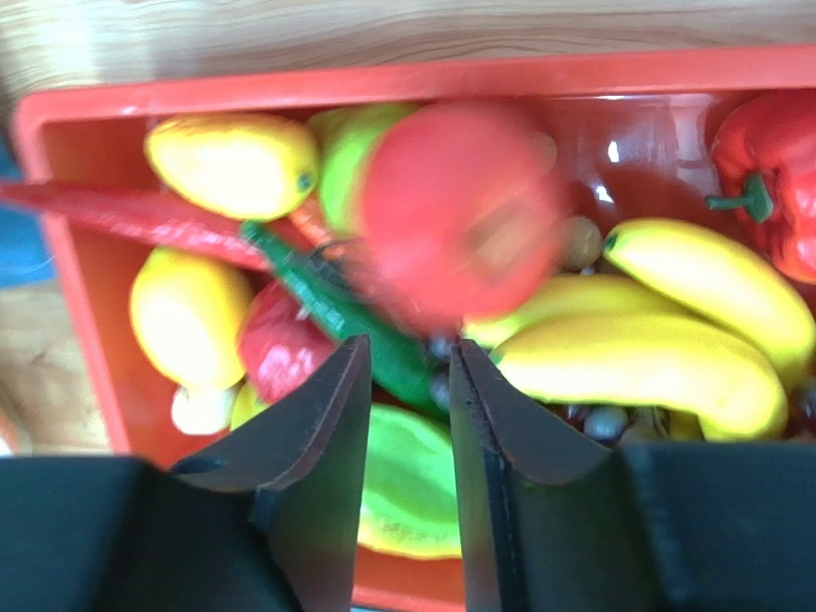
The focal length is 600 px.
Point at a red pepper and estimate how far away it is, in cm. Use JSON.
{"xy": [147, 217], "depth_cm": 30.7}
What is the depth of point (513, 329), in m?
0.23
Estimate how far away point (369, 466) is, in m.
0.30
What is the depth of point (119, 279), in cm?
32.8
